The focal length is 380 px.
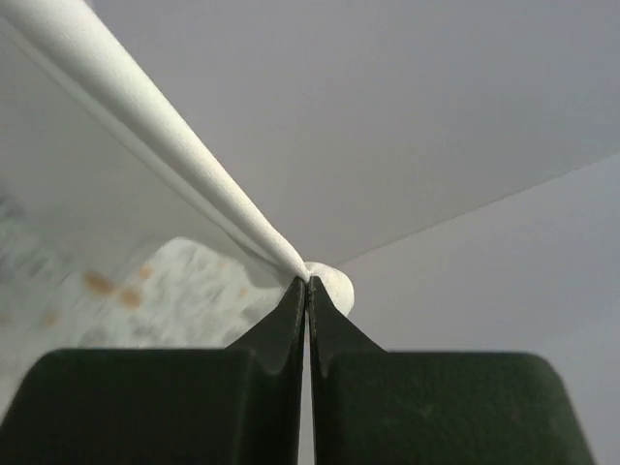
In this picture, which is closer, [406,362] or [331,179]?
[406,362]

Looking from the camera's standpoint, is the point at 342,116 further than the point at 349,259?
No

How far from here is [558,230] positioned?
441mm

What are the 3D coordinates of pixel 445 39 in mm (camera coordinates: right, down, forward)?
(154, -226, 431)

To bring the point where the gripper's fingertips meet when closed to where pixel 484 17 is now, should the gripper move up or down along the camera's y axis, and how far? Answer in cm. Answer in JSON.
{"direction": "up", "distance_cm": 25.8}

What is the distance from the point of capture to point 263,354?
0.077 metres

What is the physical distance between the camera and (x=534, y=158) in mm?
493

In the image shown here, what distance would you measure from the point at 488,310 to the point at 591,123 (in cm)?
26.0

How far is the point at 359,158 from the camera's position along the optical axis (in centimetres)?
54.7

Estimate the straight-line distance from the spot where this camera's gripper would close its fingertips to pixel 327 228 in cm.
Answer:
49.1

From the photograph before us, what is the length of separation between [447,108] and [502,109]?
0.066 m

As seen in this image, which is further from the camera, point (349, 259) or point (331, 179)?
point (349, 259)

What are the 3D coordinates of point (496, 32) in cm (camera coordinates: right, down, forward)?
(20.6, -22.7, 41.7)

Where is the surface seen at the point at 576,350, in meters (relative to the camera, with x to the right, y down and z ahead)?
(0.241, 0.102, 0.340)

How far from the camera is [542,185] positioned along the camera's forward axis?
1.659 feet

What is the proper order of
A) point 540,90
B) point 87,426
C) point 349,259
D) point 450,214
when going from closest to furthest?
1. point 87,426
2. point 540,90
3. point 450,214
4. point 349,259

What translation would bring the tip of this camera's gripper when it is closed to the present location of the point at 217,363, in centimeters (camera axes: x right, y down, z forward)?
(-0.7, -0.8, -11.6)

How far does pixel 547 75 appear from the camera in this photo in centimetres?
43.2

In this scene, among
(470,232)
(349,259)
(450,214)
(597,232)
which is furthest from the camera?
(349,259)

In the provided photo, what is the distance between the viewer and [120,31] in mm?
502

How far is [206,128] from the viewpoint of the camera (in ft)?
1.857

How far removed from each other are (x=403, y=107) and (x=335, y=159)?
11.9 cm

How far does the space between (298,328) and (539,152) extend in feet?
1.677

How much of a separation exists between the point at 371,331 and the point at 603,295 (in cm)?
26.9

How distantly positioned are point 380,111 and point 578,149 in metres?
0.254

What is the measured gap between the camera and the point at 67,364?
0.033 metres

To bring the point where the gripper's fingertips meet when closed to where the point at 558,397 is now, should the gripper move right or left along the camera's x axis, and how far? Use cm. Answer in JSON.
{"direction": "right", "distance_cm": 2.2}
